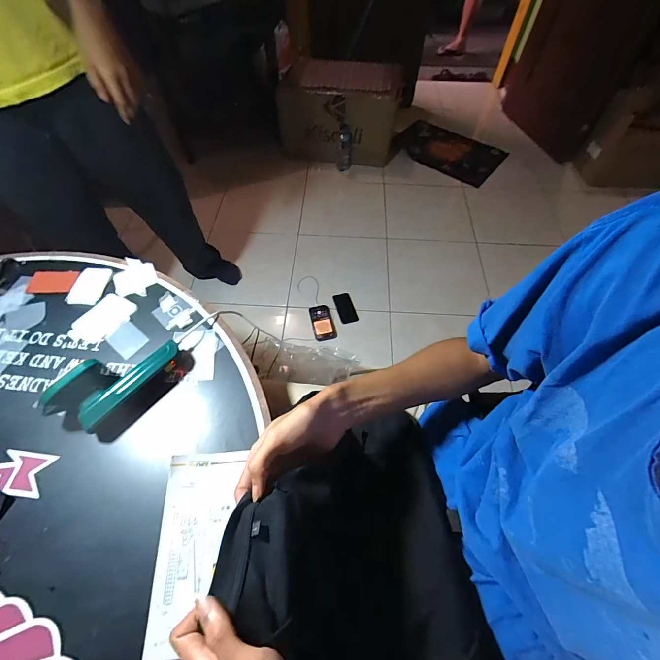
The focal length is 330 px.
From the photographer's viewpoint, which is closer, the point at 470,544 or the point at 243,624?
the point at 243,624

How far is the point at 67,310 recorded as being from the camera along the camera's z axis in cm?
60.2

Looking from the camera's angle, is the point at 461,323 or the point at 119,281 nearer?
the point at 119,281

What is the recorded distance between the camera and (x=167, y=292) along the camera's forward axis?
0.624 metres

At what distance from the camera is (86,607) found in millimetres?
389

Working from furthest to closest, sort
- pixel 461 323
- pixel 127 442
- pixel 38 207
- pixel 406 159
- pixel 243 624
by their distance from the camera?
pixel 406 159, pixel 461 323, pixel 38 207, pixel 127 442, pixel 243 624

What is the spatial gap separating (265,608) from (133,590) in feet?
0.773

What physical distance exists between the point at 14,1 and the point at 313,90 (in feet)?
3.750

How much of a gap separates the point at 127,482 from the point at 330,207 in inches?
57.07

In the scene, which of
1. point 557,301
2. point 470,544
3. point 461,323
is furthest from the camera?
point 461,323

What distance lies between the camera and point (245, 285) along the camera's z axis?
134.3 cm

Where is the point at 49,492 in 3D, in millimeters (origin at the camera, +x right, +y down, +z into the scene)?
(-380, 220, 448)

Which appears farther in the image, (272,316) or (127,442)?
(272,316)

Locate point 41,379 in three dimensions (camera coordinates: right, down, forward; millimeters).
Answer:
(-465, 79, 533)

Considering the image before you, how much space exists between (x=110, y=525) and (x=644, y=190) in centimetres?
242.4

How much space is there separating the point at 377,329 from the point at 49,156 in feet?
3.319

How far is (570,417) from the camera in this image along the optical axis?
1.037 feet

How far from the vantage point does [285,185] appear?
5.116 feet

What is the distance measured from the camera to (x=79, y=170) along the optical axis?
2.653 ft

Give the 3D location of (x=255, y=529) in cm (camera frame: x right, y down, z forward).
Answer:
(-6.8, 18.3, 30.3)

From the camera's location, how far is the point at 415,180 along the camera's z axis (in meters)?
1.678

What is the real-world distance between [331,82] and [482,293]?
1.341 meters

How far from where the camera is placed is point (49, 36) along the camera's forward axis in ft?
1.908
